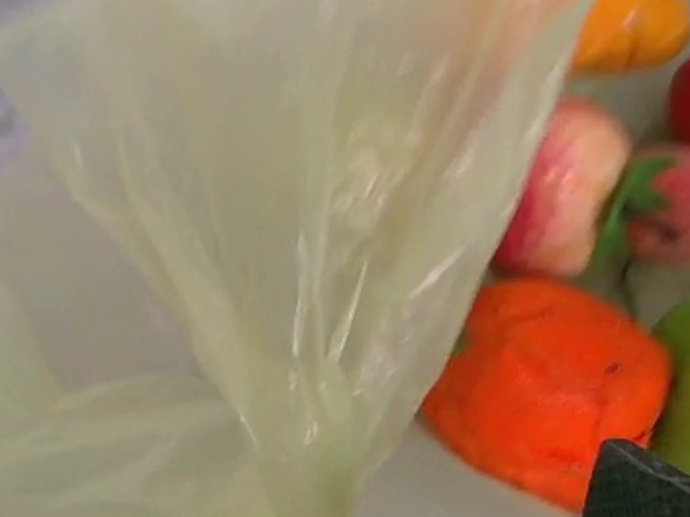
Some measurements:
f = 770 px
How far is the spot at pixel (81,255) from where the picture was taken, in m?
0.25m
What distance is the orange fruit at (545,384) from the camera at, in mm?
208mm
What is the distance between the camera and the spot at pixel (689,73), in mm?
289mm
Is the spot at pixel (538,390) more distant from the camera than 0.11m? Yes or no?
yes
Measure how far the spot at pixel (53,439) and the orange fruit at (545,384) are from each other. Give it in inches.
6in
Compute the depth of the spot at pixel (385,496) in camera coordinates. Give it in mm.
237mm
